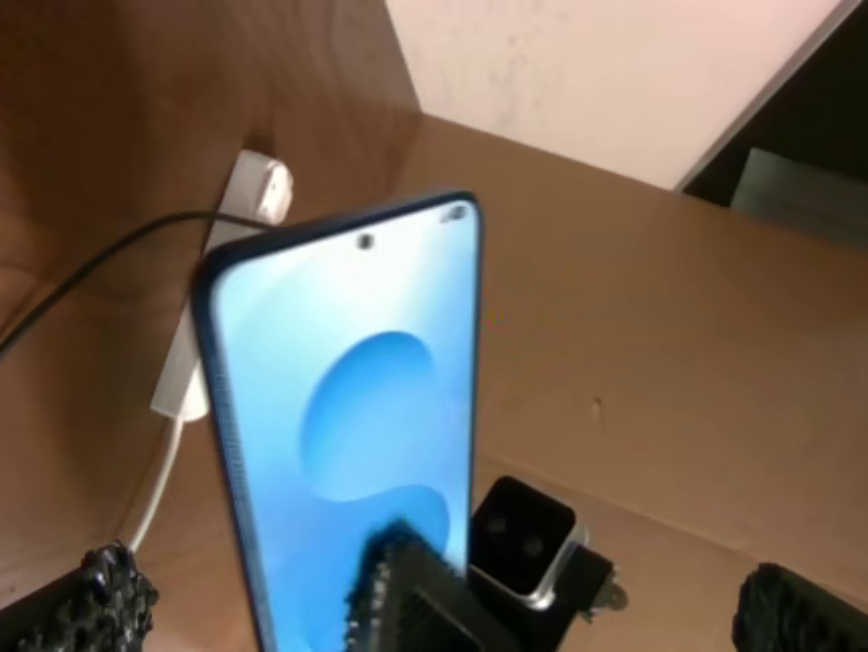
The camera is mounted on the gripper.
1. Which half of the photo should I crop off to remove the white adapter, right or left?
Left
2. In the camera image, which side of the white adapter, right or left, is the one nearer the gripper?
Right
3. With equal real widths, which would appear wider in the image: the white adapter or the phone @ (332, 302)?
The phone
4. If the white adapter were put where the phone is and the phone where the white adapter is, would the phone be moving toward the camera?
No
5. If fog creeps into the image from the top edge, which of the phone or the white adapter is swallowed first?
The white adapter
